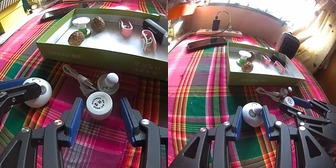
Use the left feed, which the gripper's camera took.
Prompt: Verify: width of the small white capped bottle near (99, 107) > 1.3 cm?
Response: Yes.

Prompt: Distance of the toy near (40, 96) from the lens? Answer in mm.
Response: Approx. 124 mm.

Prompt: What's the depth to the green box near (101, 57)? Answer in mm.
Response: Approx. 143 mm.

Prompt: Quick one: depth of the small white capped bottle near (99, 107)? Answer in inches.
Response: Approx. 4.3 in.

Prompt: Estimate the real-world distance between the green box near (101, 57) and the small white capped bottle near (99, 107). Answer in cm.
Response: Approx. 6.3 cm.

